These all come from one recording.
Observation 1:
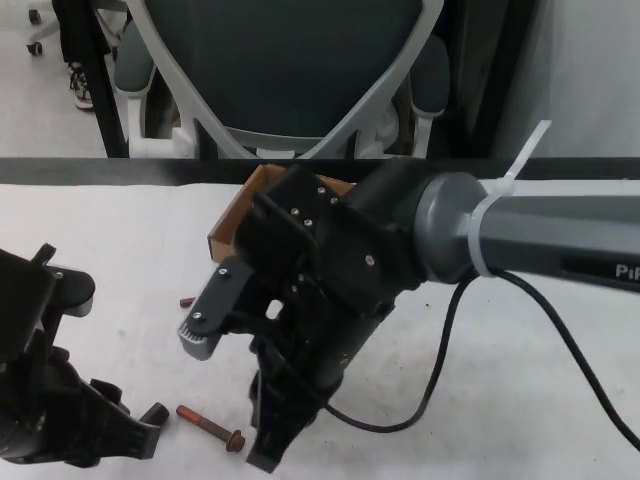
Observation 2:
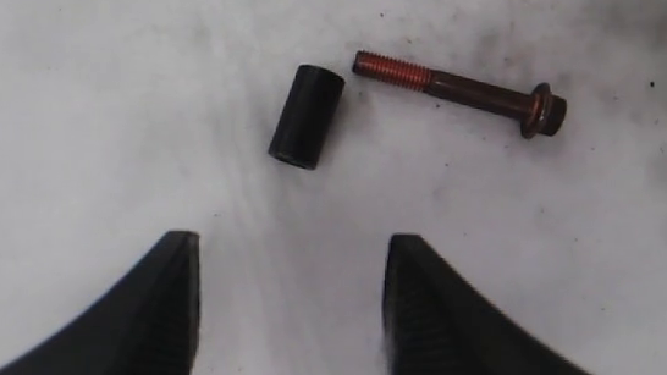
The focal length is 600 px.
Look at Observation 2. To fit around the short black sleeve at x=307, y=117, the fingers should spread 17 mm.
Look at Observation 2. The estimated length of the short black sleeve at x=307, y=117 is 35 mm.
